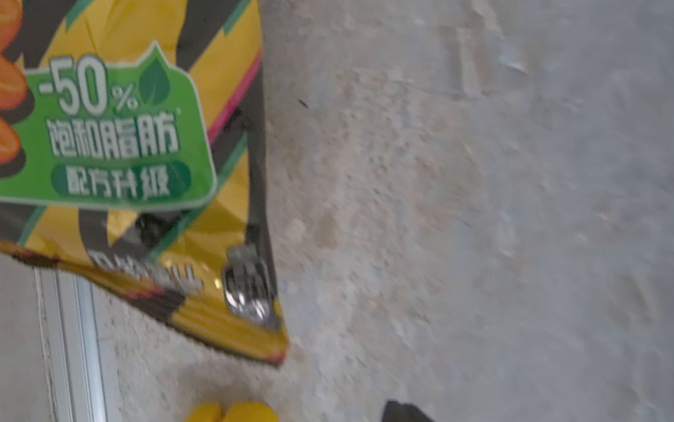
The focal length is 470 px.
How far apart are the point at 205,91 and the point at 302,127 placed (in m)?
0.06

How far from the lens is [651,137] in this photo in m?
0.14

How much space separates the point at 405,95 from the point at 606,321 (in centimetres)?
7.4

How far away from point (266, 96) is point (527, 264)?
86 millimetres

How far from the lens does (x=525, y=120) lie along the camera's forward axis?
0.482 feet

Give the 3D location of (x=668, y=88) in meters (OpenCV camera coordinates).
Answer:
(0.076, -0.030, 0.142)

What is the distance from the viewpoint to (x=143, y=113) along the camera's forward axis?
9.7 cm

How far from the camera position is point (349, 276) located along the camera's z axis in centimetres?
16.0

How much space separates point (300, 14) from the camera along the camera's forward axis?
0.489 ft

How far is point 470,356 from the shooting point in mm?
159

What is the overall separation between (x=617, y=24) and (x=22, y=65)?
150mm

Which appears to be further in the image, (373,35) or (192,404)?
(192,404)

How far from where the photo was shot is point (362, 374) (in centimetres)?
16.5

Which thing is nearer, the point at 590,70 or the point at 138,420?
the point at 590,70

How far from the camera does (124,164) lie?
0.10 meters

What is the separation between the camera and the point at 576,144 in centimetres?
14.7

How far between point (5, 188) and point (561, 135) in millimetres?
151

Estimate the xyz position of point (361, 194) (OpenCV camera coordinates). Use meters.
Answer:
(0.006, -0.005, 0.156)

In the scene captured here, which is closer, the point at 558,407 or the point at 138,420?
the point at 558,407

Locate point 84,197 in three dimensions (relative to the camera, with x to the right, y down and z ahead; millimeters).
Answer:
(-62, -2, 105)

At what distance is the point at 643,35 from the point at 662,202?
0.04m
